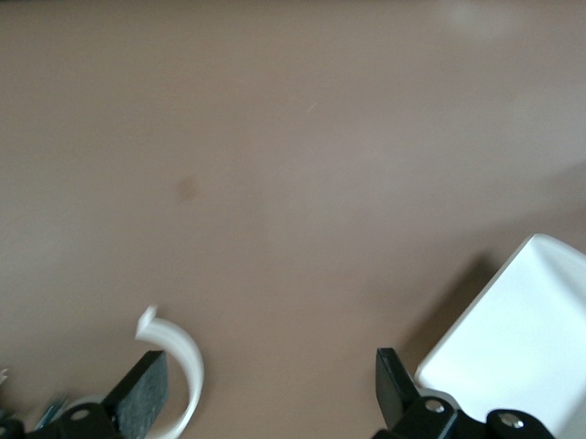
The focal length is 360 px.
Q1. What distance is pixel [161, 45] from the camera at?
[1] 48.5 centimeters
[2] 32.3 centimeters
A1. 1

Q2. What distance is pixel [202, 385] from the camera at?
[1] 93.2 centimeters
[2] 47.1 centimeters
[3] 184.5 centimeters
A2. 2

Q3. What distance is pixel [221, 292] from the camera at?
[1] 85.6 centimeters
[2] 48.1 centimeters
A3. 2

